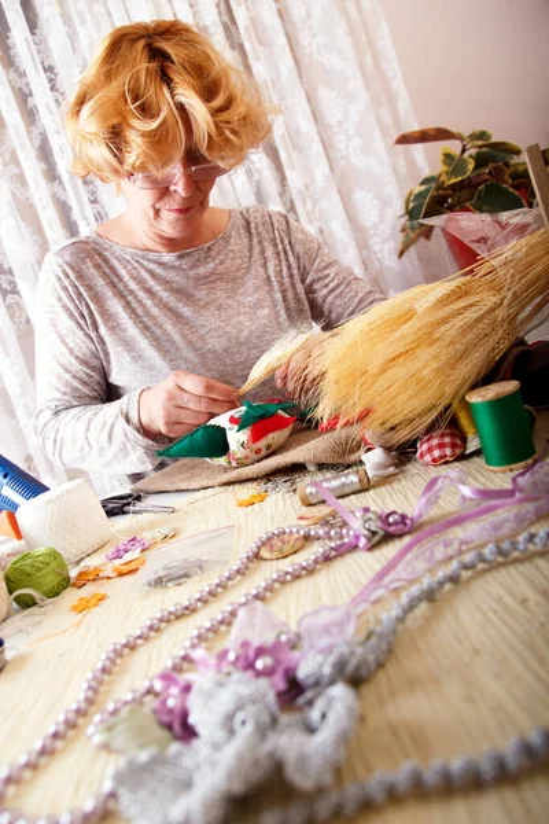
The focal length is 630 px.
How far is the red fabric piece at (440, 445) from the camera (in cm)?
69.0
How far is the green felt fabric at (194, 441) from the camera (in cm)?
87.6
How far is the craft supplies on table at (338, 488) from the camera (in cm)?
70.1
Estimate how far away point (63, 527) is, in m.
0.774
